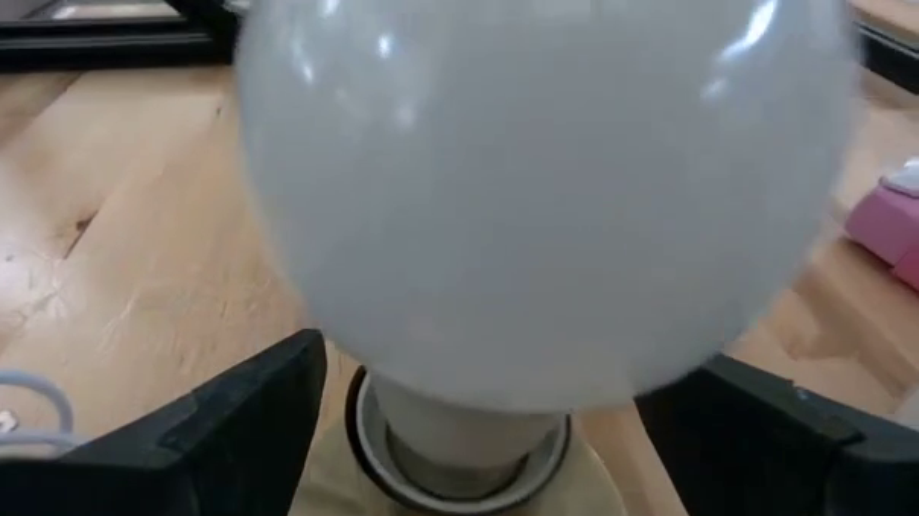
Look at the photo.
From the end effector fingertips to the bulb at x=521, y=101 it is 0.07 metres.
